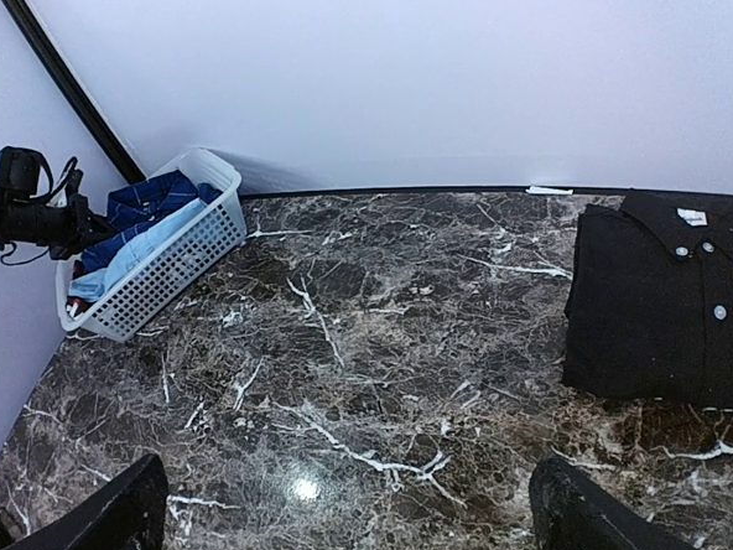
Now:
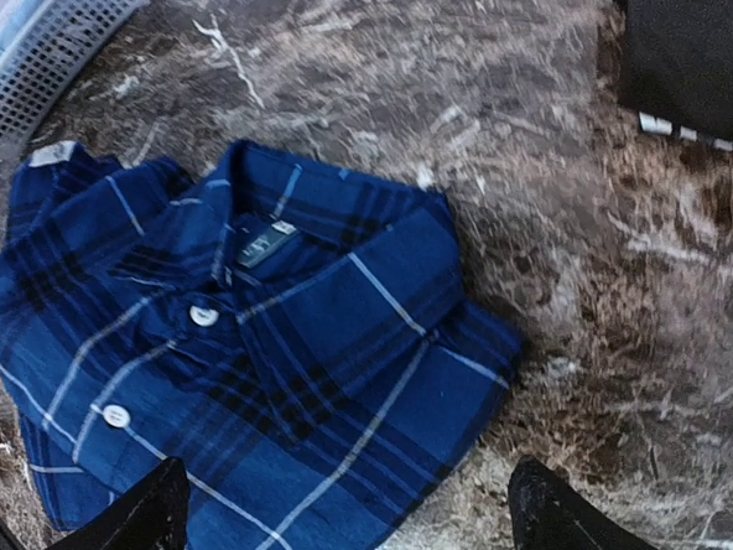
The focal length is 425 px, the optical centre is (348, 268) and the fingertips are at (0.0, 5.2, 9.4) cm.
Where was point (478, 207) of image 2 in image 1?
[475, 444]
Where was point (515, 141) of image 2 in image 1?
[500, 404]
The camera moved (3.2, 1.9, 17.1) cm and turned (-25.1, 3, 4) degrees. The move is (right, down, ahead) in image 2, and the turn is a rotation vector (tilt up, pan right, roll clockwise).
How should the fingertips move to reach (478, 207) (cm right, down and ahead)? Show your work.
Match in image 1: (475, 444)
Lens distortion: too large to triangulate
Depth by eye ≈ 20.9 cm
Right of the camera ≈ 6.7 cm
Down from the camera ≈ -3.1 cm
Offset = (right, down, depth) - fingertips = (6.7, -3.1, 20.9) - (0.0, 5.2, 9.4) = (6.7, -8.3, 11.5) cm
Would closing now pinch that exact spot? no
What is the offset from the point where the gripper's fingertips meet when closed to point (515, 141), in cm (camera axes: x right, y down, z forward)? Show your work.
Match in image 1: (500, 404)
Lens distortion: too large to triangulate
Depth by eye ≈ 21.1 cm
Right of the camera ≈ 9.1 cm
Down from the camera ≈ -6.9 cm
Offset = (right, down, depth) - fingertips = (9.1, -6.9, 21.1) - (0.0, 5.2, 9.4) = (9.1, -12.1, 11.7) cm
Would closing now pinch that exact spot? no
